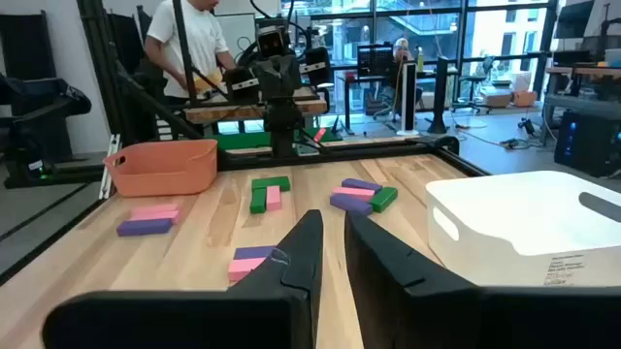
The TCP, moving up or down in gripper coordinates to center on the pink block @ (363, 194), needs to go 17.1 cm down.
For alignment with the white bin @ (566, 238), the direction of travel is right.
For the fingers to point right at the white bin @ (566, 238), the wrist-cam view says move down.
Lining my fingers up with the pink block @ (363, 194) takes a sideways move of 8.3 cm right.
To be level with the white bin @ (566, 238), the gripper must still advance 24.9 cm.
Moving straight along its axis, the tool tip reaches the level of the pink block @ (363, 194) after 40.1 cm.
